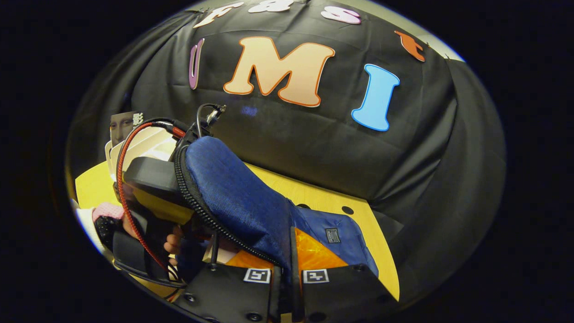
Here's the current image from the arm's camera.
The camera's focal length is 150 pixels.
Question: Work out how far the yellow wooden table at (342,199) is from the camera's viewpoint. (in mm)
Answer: 559 mm

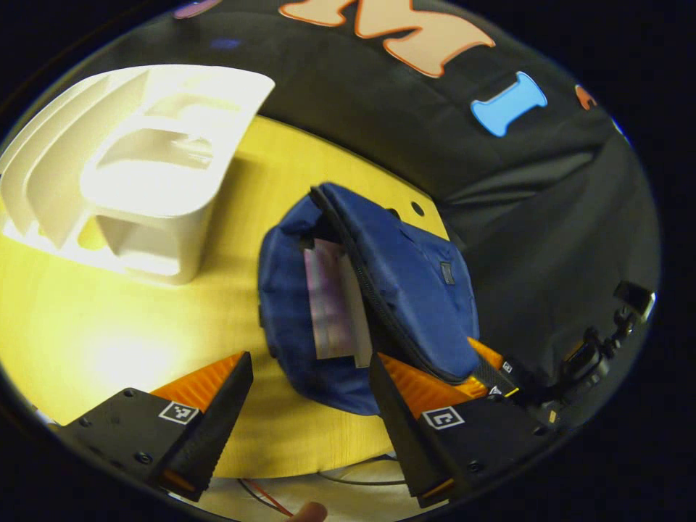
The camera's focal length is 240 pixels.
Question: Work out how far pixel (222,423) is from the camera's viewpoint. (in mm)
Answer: 70 mm

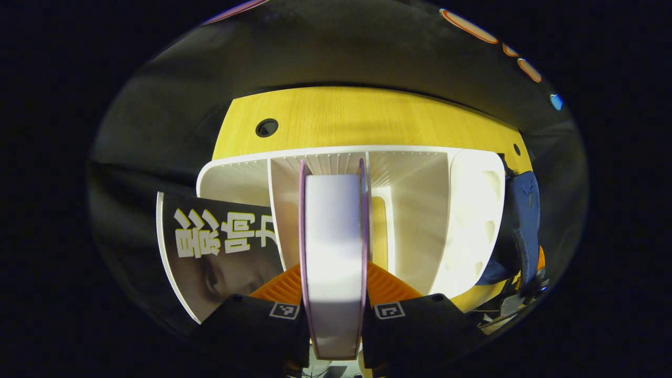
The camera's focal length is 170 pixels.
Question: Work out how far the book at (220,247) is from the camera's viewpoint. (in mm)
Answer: 116 mm

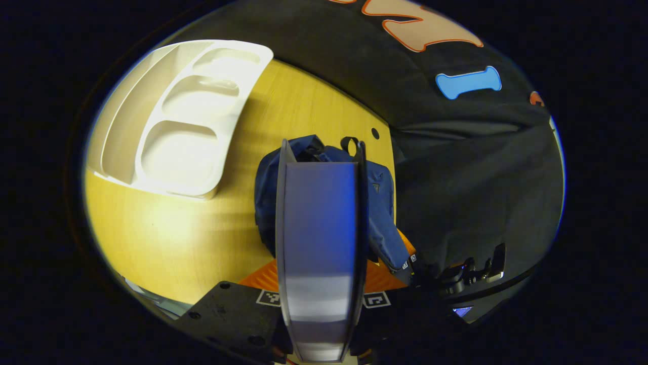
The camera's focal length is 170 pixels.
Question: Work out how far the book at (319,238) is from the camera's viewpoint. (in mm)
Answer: 70 mm

